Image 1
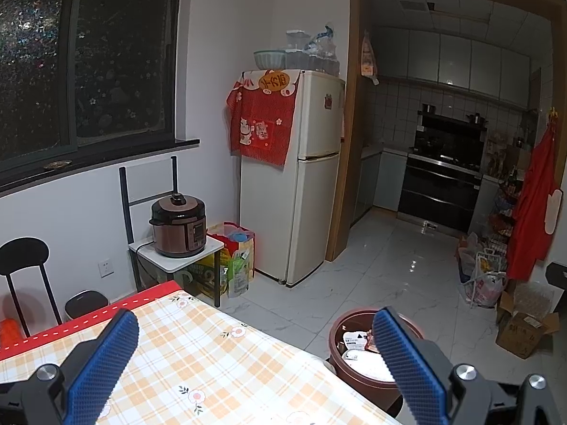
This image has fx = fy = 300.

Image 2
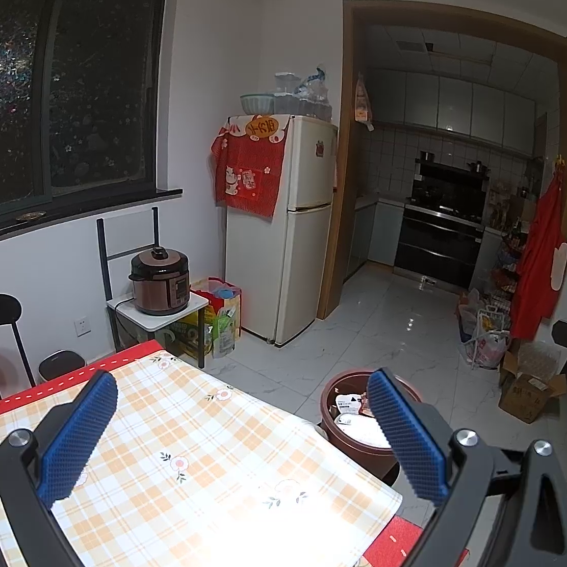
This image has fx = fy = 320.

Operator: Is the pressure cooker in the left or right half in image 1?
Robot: left
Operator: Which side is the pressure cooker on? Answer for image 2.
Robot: left
